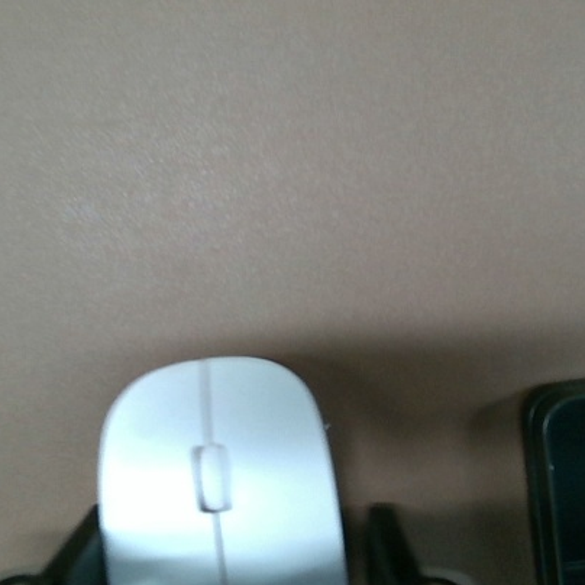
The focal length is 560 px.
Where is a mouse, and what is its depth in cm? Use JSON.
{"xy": [220, 516], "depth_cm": 13.3}
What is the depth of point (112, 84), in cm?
14.7
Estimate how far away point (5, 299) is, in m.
0.15
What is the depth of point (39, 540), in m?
0.16
